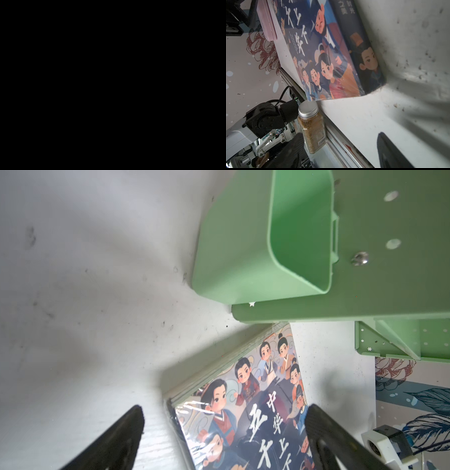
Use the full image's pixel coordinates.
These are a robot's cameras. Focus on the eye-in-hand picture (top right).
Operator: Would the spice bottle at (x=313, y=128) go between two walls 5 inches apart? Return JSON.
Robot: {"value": true}
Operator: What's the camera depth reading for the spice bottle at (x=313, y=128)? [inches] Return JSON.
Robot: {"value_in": 9.4}
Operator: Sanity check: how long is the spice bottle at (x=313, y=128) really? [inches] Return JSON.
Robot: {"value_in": 4.8}
